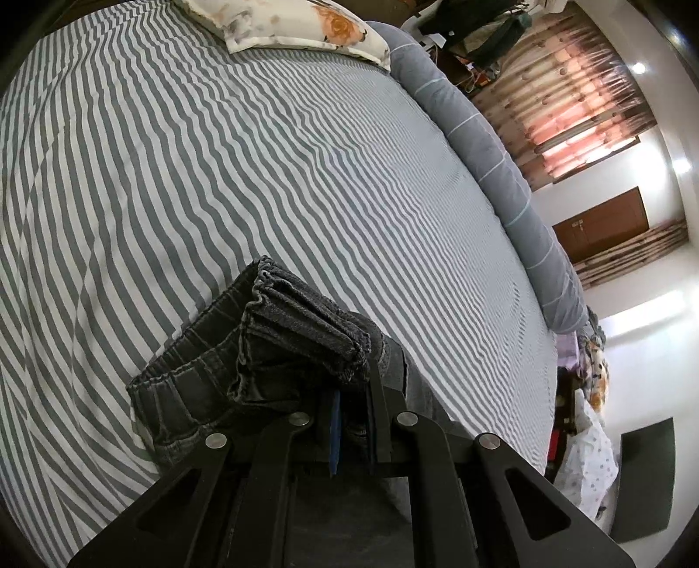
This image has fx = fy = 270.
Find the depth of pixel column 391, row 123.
approx. 20 inches
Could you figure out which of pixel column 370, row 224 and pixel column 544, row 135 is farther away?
pixel column 544, row 135
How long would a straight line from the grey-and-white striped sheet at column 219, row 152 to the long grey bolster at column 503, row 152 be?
approx. 39 inches
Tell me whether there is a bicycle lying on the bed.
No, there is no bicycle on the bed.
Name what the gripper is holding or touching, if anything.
Dark grey denim clothing
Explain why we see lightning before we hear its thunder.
Light travels much faster than sound, so the flash reaches us first.
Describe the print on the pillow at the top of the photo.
Orange flowers on cream
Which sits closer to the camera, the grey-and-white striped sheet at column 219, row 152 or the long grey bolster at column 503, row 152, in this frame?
the grey-and-white striped sheet
